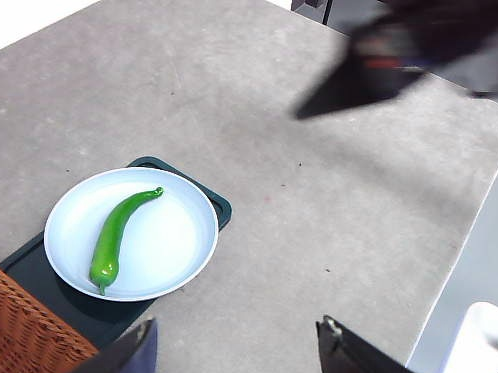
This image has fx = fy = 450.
1. the plate how wide
Give it in centimeters. Number only.
19.9
2. How far would I have to move to get from the plate @ (170, 234) to the pepper @ (104, 269) in a straight line (centimeters)? Number only.
10.5
3. the depth at the pepper (centimeters)? Number only.
49.4
